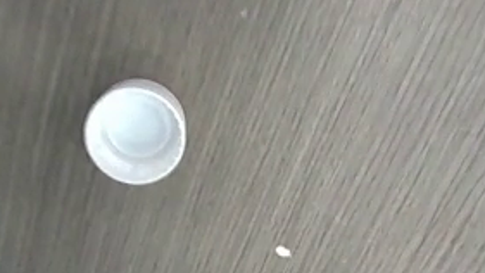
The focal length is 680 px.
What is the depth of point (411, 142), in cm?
21.5
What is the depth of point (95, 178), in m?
0.231
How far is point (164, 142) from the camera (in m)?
0.210
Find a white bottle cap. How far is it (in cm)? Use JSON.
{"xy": [135, 128], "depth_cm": 20.9}
